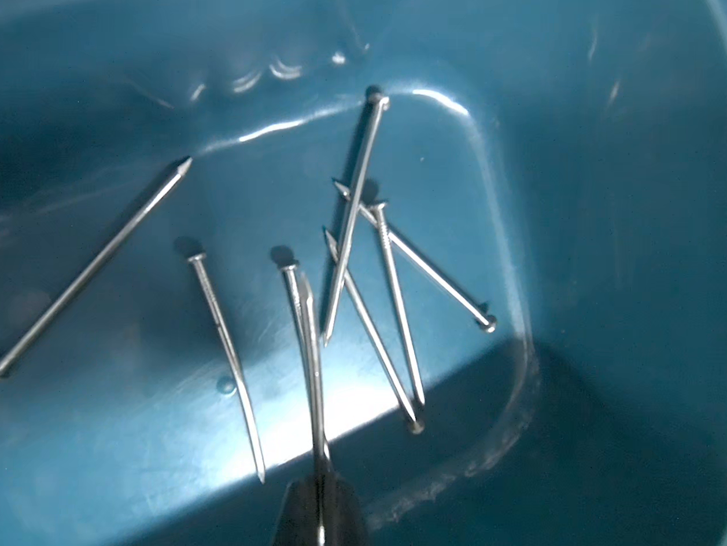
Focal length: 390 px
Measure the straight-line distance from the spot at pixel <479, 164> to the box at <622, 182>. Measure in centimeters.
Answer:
I get 4.2 cm.
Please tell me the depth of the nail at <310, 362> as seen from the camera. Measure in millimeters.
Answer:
Approximately 125 mm.
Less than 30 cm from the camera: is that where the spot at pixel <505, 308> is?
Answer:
yes
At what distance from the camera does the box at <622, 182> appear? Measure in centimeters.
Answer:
Its depth is about 10.5 cm.
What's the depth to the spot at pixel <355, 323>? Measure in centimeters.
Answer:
Estimated at 13.1 cm.
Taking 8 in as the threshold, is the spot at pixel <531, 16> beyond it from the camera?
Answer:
no
